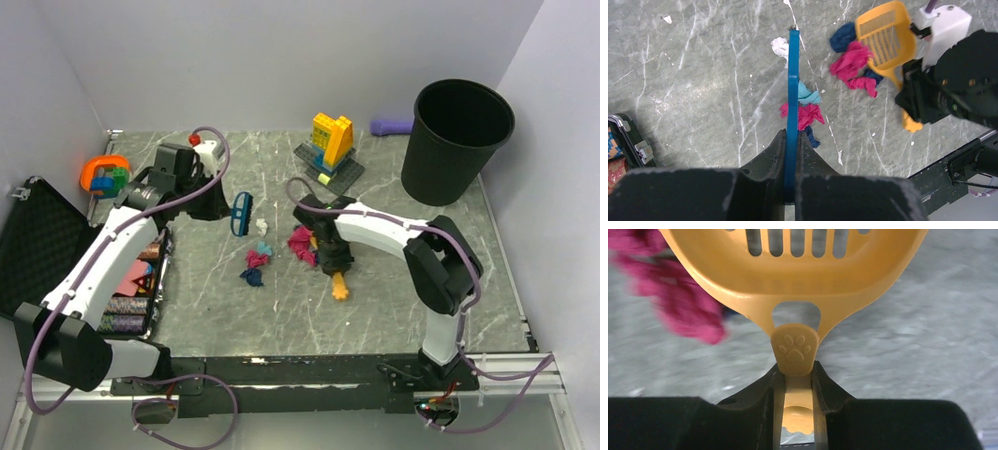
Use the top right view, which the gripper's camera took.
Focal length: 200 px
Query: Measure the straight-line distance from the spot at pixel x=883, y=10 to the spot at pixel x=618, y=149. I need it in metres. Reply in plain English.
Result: From the spot at pixel x=883, y=10 to the spot at pixel x=618, y=149 it is 0.438 metres.
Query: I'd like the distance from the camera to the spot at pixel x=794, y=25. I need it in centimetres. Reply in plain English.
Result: The spot at pixel x=794, y=25 is at a depth of 33.1 centimetres.
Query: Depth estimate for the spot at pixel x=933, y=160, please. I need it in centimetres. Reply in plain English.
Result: The spot at pixel x=933, y=160 lies at roughly 46.1 centimetres from the camera.
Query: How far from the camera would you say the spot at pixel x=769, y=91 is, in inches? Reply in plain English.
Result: From the lens, the spot at pixel x=769, y=91 is about 13.1 inches away.
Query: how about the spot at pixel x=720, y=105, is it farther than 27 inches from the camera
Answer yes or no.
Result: No
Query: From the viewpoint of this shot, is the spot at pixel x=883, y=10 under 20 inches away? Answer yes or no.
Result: Yes
